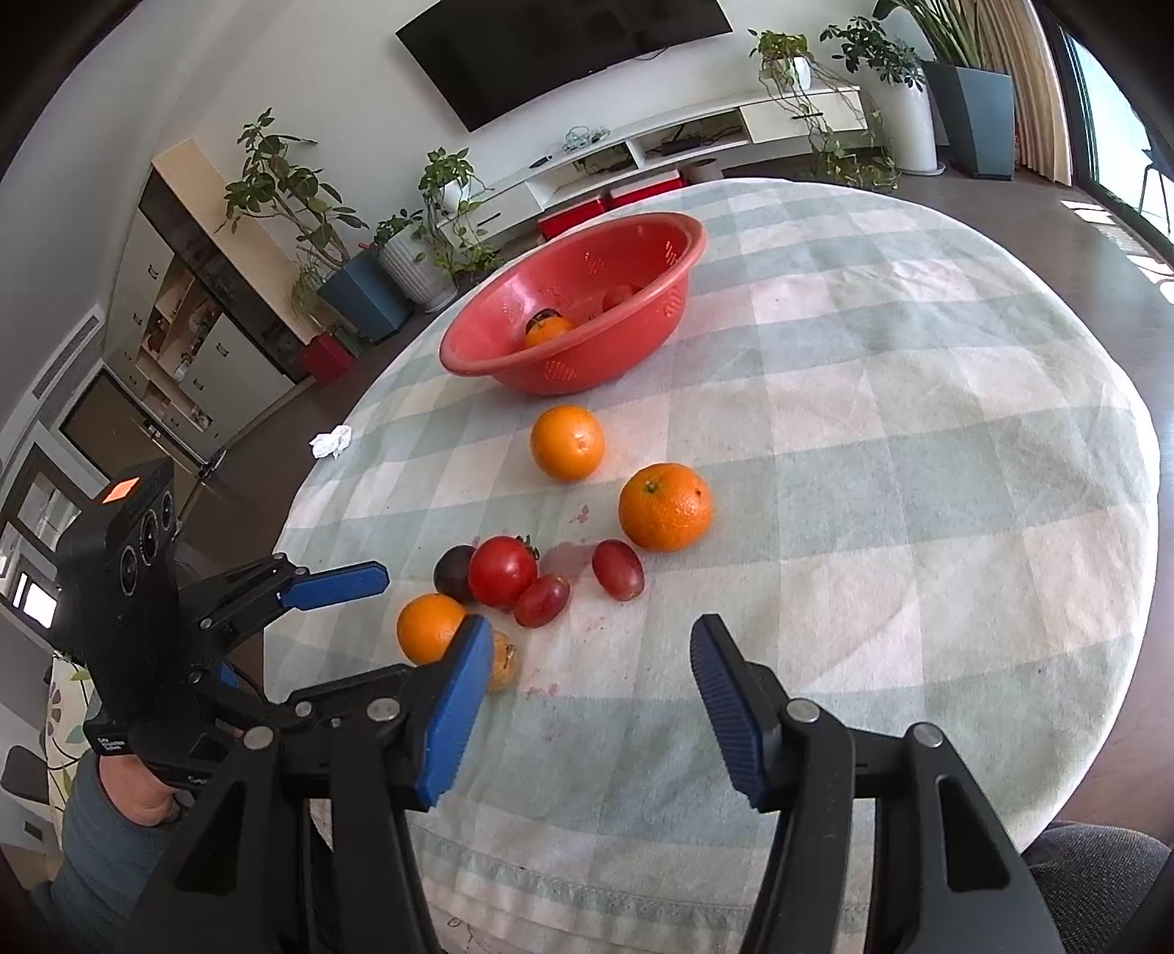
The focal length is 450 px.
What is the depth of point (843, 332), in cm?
21.0
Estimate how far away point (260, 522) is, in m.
1.931
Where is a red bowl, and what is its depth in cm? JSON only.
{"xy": [650, 249], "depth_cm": 29.8}
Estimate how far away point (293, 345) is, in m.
2.623
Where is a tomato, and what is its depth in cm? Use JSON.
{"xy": [503, 564], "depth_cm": 19.4}
